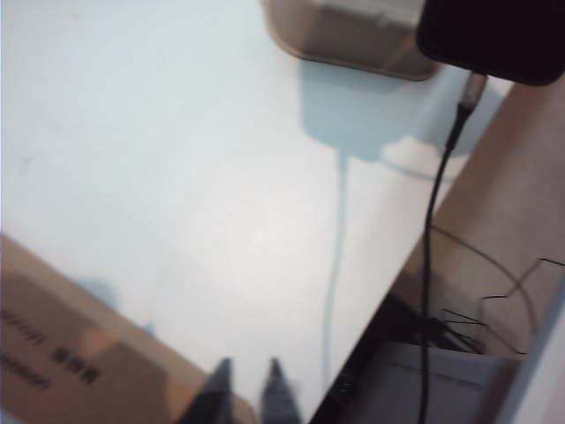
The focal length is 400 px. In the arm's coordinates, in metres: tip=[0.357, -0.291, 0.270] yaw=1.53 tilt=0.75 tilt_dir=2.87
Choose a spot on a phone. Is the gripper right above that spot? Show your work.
Phone: pixel (505, 39)
Where the gripper would land: (214, 322)
Offset right in the image ≈ 0.133 m
Offset up in the image ≈ 0.154 m
Image right, in the arm's axes = (cos(yaw), sin(yaw)) = (cos(1.53), sin(1.53)) = (0.041, 0.999)
Image up, in the arm's axes = (-sin(yaw), cos(yaw)) = (-0.999, 0.041)
Move = offset right × image right + offset up × image up = 0.133 × (0.041, 0.999) + 0.154 × (-0.999, 0.041) = (-0.148, 0.139) m
Goal = tip + move = (0.357, -0.291) + (-0.148, 0.139) = (0.209, -0.152) m
Length of the move = √((-0.148)² + 0.139²) = 0.203 m
Lined up (within 0.02 m)? 0.203 ≥ 0.02, so no
